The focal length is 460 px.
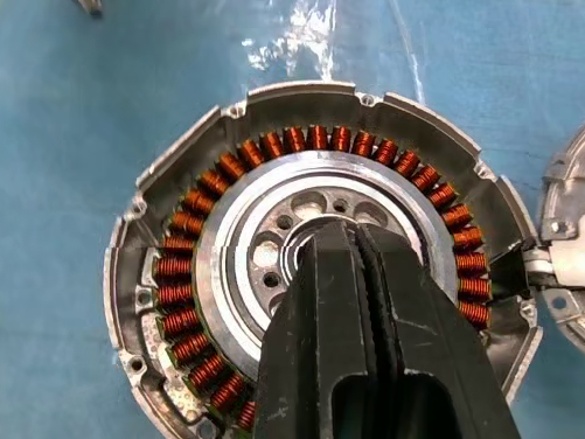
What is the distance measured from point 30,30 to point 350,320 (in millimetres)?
158

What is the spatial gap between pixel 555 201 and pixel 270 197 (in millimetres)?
66

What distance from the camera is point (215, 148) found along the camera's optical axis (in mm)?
118

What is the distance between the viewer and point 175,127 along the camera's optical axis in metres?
0.145

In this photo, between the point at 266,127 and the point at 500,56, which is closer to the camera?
the point at 266,127

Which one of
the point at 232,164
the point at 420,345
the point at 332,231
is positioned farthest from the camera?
the point at 232,164

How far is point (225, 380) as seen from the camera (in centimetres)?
10.0

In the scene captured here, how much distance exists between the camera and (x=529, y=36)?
17.1cm

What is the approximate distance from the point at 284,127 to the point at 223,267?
0.041 meters

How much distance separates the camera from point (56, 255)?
0.418ft

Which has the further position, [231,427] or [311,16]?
[311,16]

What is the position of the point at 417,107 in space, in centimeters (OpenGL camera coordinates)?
(3.2, 2.8, -11.5)

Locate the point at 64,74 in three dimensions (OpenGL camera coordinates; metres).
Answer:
(-0.075, 0.048, -0.152)

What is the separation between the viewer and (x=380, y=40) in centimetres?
16.6

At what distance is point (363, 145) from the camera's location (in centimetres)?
11.8

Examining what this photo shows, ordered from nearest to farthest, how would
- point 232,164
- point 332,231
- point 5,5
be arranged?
point 332,231 < point 232,164 < point 5,5

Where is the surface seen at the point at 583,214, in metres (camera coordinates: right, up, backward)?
(0.064, 0.001, -0.100)

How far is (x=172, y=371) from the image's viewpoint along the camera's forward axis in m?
0.101

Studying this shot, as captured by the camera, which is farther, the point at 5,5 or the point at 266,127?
the point at 5,5

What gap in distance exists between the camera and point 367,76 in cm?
15.9

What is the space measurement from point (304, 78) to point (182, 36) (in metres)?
0.046

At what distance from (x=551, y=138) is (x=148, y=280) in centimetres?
13.5

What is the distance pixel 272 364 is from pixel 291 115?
0.241 ft
